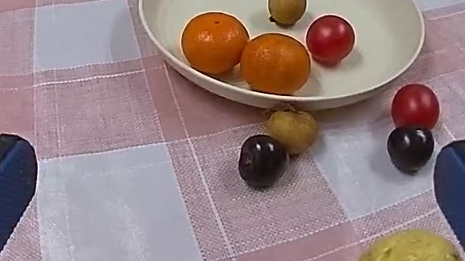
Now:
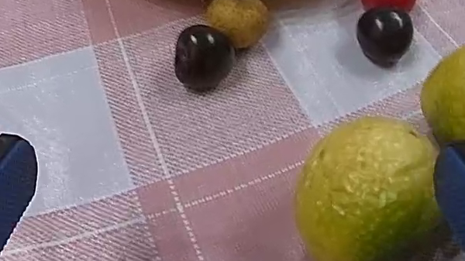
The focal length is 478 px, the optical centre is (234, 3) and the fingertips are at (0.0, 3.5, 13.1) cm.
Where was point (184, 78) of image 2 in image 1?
[247, 177]
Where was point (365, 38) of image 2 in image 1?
[394, 149]
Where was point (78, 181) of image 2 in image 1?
[156, 255]
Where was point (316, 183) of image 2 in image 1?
out of view
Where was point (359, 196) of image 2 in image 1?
out of view
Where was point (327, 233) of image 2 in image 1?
out of view
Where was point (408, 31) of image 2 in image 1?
[429, 145]
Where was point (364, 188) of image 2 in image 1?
out of view
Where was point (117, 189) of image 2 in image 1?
out of view
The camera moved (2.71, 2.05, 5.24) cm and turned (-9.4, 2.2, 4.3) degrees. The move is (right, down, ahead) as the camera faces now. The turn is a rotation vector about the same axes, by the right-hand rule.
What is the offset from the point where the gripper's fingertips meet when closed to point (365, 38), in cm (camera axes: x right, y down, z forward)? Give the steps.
Match in image 1: (394, 149)
Lens distortion: too large to triangulate
Depth by eye ≈ 24.3 cm
Right of the camera = (x − centre x) × depth ÷ focal length = (365 − 234) × 24.3 ÷ 478 = 6.7 cm
Down from the camera = (y − centre y) × depth ÷ focal length = (38 − 3) × 24.3 ÷ 478 = 1.8 cm
Offset = (right, down, depth) − fingertips = (6.7, 1.8, 24.3) − (0.0, 3.5, 13.1) = (6.7, -1.7, 11.2) cm
Between the fingers? no
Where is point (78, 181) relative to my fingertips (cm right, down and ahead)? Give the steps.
Match in image 1: (156, 255)
Lens distortion: too large to triangulate
Depth by eye ≈ 19.4 cm
Right of the camera ≈ -6.9 cm
Down from the camera ≈ 7.9 cm
Offset = (right, down, depth) − fingertips = (-6.9, 7.9, 19.4) − (0.0, 3.5, 13.1) = (-6.9, 4.4, 6.3) cm
Between the fingers? no
